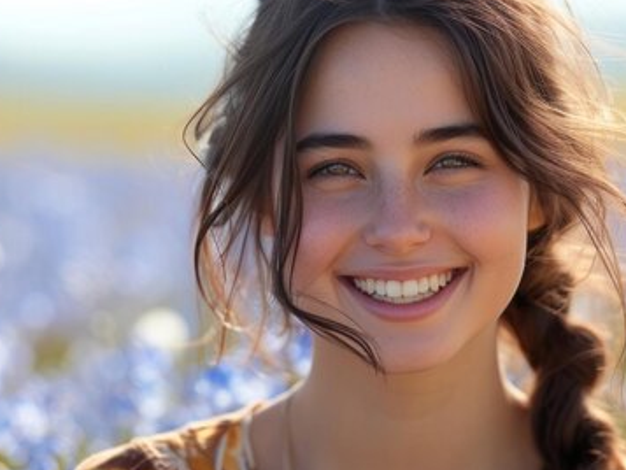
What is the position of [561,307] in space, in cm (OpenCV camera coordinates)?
(44, 13, 356)

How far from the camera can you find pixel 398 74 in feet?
10.1

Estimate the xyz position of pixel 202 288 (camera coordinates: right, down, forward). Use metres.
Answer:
(-0.19, 0.09, 3.44)

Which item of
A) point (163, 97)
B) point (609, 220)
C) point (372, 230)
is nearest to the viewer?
point (372, 230)

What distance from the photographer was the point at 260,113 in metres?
3.14

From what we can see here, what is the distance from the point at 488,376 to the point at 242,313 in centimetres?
64

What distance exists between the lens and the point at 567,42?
331 centimetres

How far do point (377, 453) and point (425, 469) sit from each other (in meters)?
0.08

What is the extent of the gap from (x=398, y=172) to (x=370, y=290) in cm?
19

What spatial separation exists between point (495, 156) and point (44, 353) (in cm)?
581

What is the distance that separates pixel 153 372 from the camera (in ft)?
16.0

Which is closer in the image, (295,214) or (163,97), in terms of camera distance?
(295,214)

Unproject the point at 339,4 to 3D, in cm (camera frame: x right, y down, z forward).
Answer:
(4, -36, 313)

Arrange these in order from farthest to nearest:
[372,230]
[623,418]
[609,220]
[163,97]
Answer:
[163,97] > [623,418] > [609,220] > [372,230]

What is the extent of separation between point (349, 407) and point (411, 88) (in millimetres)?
574

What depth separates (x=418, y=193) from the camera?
3060 millimetres

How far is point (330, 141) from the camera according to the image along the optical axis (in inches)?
121

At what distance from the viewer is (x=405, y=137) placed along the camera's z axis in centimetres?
305

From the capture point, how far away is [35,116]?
33193mm

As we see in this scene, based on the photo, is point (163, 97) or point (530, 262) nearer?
point (530, 262)

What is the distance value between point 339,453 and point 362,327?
0.32m

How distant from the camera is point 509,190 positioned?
10.3 feet

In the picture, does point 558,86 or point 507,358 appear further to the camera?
point 507,358
